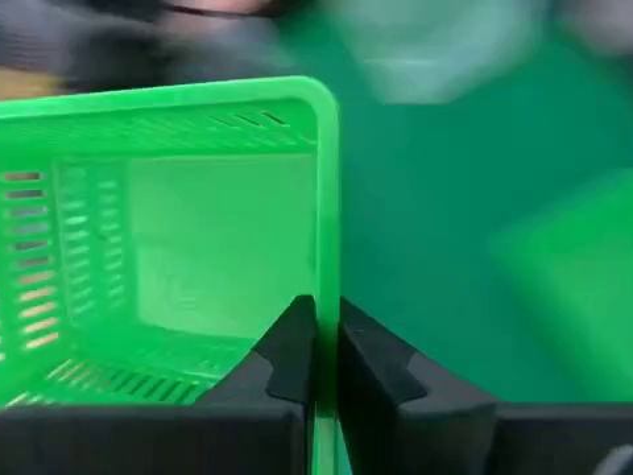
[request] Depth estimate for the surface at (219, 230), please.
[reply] about 19.4 centimeters
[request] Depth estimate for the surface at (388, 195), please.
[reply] about 45.2 centimeters
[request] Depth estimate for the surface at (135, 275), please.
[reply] about 20.9 centimeters
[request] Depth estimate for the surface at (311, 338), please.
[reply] about 7.8 centimeters
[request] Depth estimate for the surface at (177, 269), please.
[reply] about 20.3 centimeters
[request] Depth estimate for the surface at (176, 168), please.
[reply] about 19.5 centimeters
